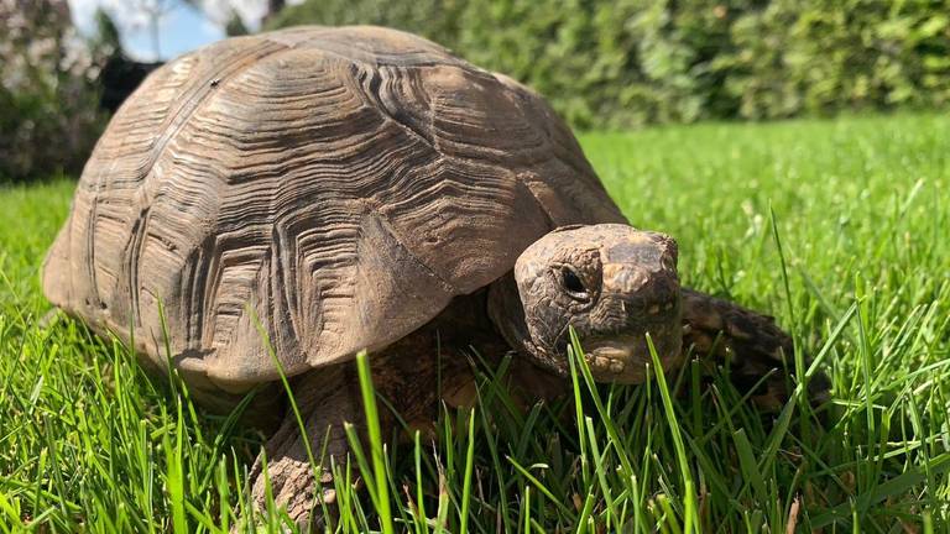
| the brown shell at (311, 200) camera range | 27.5 cm |
| lens-to-spot at pixel (167, 282) distance | 28.4 cm |
| the spot at pixel (266, 119) camera depth | 28.9 cm |
| direct distance the brown shell at (311, 200)–the spot at pixel (439, 119) | 4.7 cm |
| the spot at pixel (149, 199) range from camera | 29.9 cm |
| measured distance the spot at pixel (266, 119) to the spot at pixel (167, 282) | 5.5 cm |
| camera range to the spot at pixel (439, 119) | 29.4 cm |
